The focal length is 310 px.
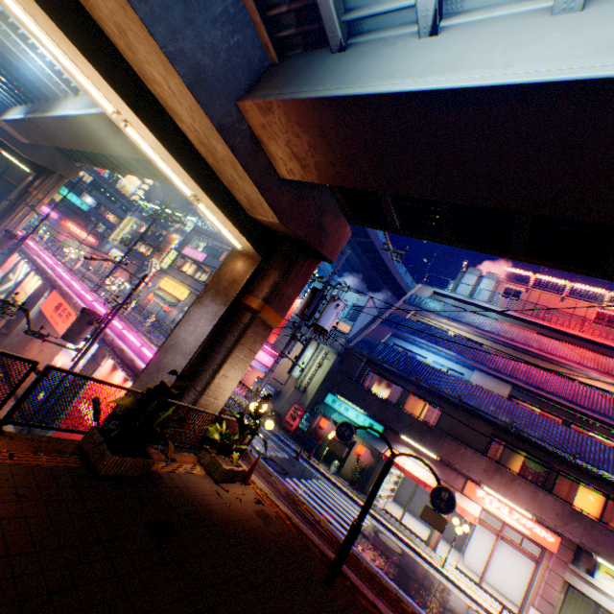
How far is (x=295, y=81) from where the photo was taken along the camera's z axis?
6.01m

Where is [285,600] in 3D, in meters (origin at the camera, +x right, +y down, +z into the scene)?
(-0.39, 5.33, 5.58)

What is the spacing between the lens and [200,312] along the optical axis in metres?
10.6

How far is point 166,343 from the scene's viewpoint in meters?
10.6

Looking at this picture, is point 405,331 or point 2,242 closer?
point 405,331

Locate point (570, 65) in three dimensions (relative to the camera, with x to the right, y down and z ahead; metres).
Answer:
(2.92, -2.68, 3.40)

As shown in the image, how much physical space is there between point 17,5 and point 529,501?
22735 millimetres

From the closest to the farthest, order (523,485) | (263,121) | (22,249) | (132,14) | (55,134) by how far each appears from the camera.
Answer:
(132,14), (263,121), (523,485), (55,134), (22,249)

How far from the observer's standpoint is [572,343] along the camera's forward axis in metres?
22.4

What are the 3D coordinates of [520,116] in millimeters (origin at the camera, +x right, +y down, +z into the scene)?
(2711, -2418, 3898)

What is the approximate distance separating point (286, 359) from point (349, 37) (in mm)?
23064

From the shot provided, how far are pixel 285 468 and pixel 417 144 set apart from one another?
47.1 feet

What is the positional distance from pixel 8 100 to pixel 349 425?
107 ft

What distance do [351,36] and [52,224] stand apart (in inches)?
2728

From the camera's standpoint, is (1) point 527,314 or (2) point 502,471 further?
(1) point 527,314

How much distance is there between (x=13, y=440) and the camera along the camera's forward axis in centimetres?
520

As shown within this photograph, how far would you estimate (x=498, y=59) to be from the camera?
393 cm

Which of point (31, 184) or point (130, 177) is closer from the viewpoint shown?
point (31, 184)

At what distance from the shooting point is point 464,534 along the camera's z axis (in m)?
20.0

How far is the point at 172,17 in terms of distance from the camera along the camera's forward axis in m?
5.23

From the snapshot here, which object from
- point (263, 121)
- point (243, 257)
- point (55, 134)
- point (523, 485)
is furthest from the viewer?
point (55, 134)

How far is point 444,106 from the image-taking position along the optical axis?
4.32 metres

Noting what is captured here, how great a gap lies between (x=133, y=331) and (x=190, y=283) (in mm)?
18209
